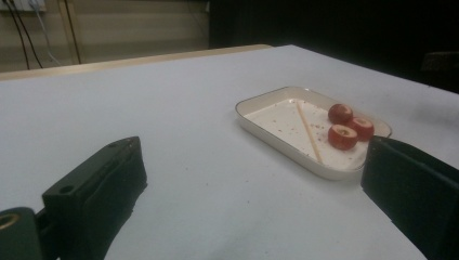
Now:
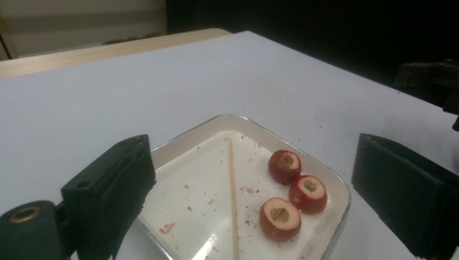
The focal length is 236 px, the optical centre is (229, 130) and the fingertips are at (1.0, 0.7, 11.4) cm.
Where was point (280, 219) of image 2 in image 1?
[344, 133]
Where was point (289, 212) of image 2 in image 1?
[349, 131]
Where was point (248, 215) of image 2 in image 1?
[319, 136]
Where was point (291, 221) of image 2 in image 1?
[351, 135]
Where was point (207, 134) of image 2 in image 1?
[279, 99]
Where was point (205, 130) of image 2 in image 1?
[279, 94]
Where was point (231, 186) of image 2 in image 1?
[304, 124]
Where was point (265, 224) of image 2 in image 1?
[333, 137]
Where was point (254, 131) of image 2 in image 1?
[314, 97]
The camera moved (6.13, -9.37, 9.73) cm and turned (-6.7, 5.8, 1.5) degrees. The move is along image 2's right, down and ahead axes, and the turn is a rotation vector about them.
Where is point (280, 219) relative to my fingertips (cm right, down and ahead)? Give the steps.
In image 1: (344, 133)
Lens distortion: small
Corrected for the turn = (344, 133) rotated by (6.7, -5.8, -1.5) degrees = (316, 103)
Shift in y = 103 - 219 = -116 px
Pixels from centre = 103 - 130 = -27 px
Depth = (focal length * move down - pixels from centre * move ahead) / shift = (236 * (-9.37) - (-27) * 9.73) / (-116) = (-2211.32 - (-262.71)) / (-116) = -1948.61 / (-116) = 16.8 cm
Right of the camera = (x - centre x) * depth / focal length = (280 - 229) * 16.8 / 236 = 3.6 cm
Down from the camera = (y - centre y) * depth / focal length = (219 - 130) * 16.8 / 236 = 6.3 cm
Offset = (right, down, depth) - fingertips = (3.6, 6.3, 16.8) - (1.0, 0.7, 11.4) = (2.6, 5.6, 5.4) cm
Is that point where the fingertips would close? no
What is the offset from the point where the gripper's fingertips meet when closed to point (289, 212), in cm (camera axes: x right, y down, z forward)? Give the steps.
In image 1: (349, 131)
Lens distortion: small
Corrected for the turn = (349, 131) rotated by (6.7, -5.8, -1.5) degrees = (321, 101)
Shift in y = 101 - 212 = -111 px
Pixels from centre = 101 - 130 = -29 px
Depth = (focal length * move down - pixels from centre * move ahead) / shift = (236 * (-9.37) - (-29) * 9.73) / (-111) = (-2211.32 - (-282.17)) / (-111) = -1929.15 / (-111) = 17.4 cm
Right of the camera = (x - centre x) * depth / focal length = (289 - 229) * 17.4 / 236 = 4.4 cm
Down from the camera = (y - centre y) * depth / focal length = (212 - 130) * 17.4 / 236 = 6.0 cm
Offset = (right, down, depth) - fingertips = (4.4, 6.0, 17.4) - (1.0, 0.7, 11.4) = (3.4, 5.3, 6.0) cm
Is that point where the fingertips would close? no
